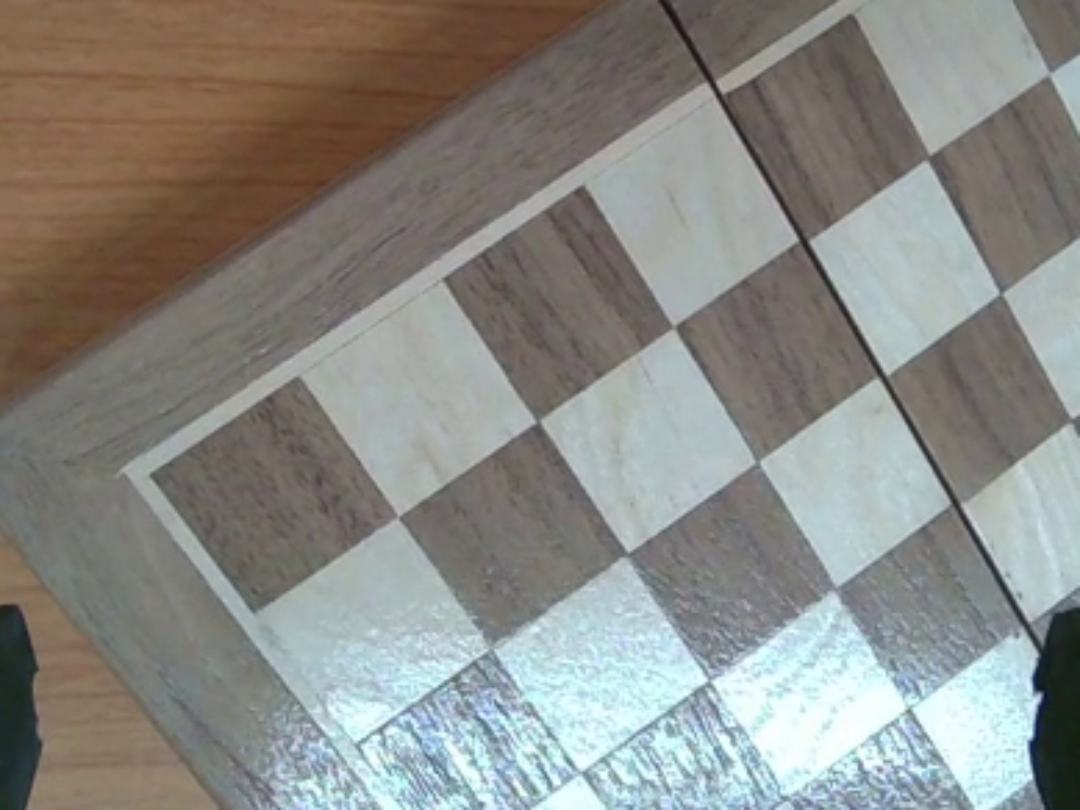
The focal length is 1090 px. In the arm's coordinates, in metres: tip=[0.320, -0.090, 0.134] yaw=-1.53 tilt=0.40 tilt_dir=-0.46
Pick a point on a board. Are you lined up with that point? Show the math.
Board: pixel (584, 531)
Going straight down, the gripper lands at: (424, 438)
Offset right in the picture ≈ 0.029 m
Offset up in the picture ≈ -0.019 m
Picture right, in the arm's axes = (cos(yaw), sin(yaw)) = (cos(-1.53), sin(-1.53)) = (0.041, -0.999)
Picture up, in the arm's axes = (-sin(yaw), cos(yaw)) = (0.999, 0.041)
Move = offset right × picture right + offset up × picture up = 0.029 × (0.041, -0.999) + (-0.019) × (0.999, 0.041) = (-0.018, -0.030) m
New position = tip + move = (0.320, -0.090) + (-0.018, -0.030) = (0.302, -0.120) m
Distance to move = √((-0.018)² + (-0.030)²) = 0.035 m
Lined up (within 0.02 m)? 0.035 ≥ 0.02, so no
